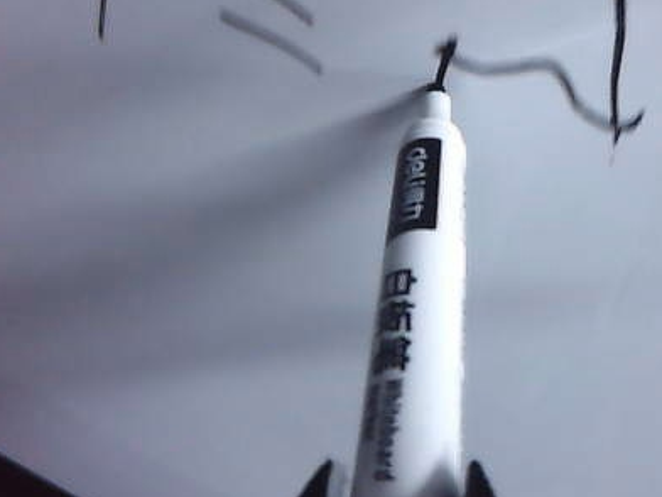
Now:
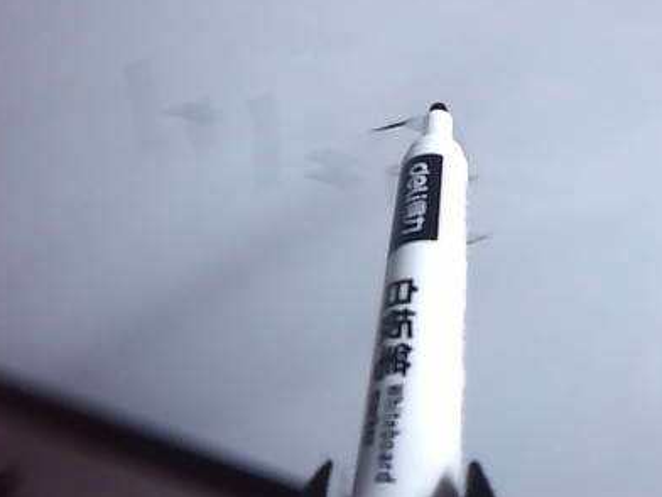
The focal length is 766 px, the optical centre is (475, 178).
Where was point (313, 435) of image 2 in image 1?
[131, 466]
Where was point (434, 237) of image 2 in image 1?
moved
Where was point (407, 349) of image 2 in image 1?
moved
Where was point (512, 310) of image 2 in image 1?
[576, 390]
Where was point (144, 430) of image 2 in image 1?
out of view
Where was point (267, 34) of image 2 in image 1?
out of view
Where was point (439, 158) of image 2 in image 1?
moved
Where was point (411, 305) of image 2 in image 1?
moved
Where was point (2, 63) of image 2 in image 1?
out of view
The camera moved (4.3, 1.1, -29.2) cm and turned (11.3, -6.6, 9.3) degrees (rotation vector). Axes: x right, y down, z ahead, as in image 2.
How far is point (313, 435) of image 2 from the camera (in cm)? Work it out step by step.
Match in image 1: (131, 466)
Lens distortion: small
With the camera's turn undone = (131, 466) rotated by (-11.3, 6.6, -9.3) degrees = (268, 688)
Parallax in y = 688 - 435 = 253 px
Pixels from centre = 688 - 178 = 510 px
Depth = (focal length * move down - pixels from centre * move ahead) / parallax = (766 * 1.1 - 510 * (-29.2)) / 253 = (842.6 - (-14892)) / 253 = 15734.6 / 253 = 62.2 cm
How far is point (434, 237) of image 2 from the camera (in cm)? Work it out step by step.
Match in image 1: it moved, so can't triangulate
Depth: about 13.8 cm
